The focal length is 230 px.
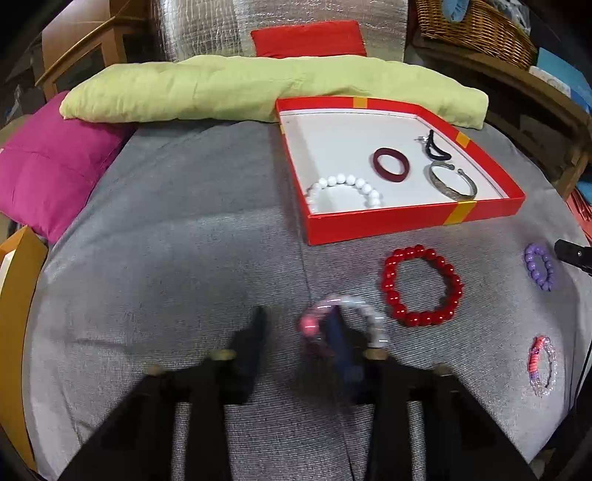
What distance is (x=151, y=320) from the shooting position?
0.425 ft

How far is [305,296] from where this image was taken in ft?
0.455

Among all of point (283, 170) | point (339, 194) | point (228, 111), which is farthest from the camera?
point (228, 111)

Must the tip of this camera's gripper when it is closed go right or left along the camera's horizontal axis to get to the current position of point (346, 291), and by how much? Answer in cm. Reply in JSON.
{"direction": "right", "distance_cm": 3.2}

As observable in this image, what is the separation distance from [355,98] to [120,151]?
0.425 m

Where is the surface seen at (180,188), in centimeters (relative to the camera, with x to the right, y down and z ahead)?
(-12.3, -7.0, 21.4)

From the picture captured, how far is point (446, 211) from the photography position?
151mm

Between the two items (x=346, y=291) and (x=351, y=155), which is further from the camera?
(x=351, y=155)

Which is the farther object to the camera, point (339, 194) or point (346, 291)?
point (339, 194)

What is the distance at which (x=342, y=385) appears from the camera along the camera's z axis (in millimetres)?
104

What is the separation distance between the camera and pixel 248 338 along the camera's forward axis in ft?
0.328

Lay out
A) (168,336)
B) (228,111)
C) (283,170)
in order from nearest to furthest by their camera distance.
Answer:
(168,336), (283,170), (228,111)

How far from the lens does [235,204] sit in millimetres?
195

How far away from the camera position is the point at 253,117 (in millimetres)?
301

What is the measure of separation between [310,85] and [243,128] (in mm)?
125

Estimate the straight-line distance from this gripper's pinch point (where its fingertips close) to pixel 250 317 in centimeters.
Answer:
2.7

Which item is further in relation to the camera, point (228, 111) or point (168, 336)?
point (228, 111)

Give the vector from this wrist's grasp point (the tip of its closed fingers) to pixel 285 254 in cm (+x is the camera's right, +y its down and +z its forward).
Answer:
(-0.7, -3.4, 2.9)

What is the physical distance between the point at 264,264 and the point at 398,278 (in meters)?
0.092

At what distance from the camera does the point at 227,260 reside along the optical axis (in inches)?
6.25

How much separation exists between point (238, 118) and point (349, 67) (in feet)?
0.747

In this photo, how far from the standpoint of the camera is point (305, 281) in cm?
14.6

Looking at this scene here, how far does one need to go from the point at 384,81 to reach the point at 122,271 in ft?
1.695

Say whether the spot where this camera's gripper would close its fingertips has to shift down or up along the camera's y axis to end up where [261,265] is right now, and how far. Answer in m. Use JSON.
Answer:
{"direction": "up", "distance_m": 0.027}

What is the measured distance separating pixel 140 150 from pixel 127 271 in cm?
25.1

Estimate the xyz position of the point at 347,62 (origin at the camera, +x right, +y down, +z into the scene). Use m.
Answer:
(0.098, -0.359, 0.305)

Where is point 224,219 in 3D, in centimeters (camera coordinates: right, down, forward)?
(-6.1, -2.9, 18.4)
